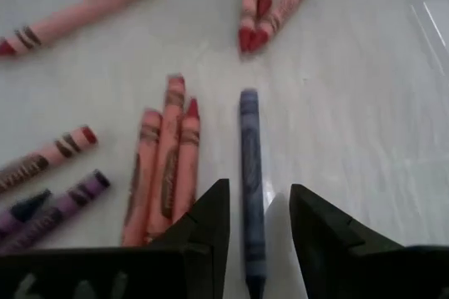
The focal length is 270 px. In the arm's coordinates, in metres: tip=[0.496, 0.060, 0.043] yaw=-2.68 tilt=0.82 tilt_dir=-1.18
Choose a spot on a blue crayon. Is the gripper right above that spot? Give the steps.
Blue crayon: at (249, 182)
Going straight down, the gripper lands at: (258, 199)
Error right in the image ~ -0.004 m
Error up in the image ~ 0.008 m
Image right, in the arm's axes = (cos(yaw), sin(yaw)) = (cos(-2.68), sin(-2.68)) = (-0.895, -0.445)
Image up, in the arm's axes = (-sin(yaw), cos(yaw)) = (0.445, -0.895)
Move = error right * image right + error up * image up = -0.004 * (-0.895, -0.445) + 0.008 * (0.445, -0.895) = (0.007, -0.005) m
Goal = tip + move = (0.496, 0.060) + (0.007, -0.005) = (0.503, 0.055) m
Length of the move = sqrt(0.007**2 + (-0.005)**2) = 0.009 m
Lined up (within 0.02 m)? 0.009 < 0.02, so yes
